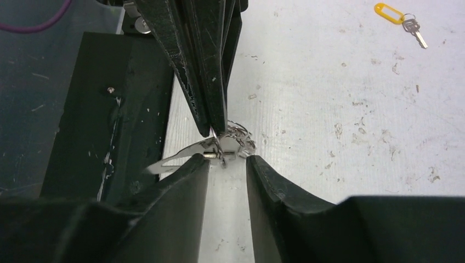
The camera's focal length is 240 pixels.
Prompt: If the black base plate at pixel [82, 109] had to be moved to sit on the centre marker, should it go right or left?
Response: right

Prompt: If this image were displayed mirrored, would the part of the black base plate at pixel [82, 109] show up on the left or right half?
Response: right

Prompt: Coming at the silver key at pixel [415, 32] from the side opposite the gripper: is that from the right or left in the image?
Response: right

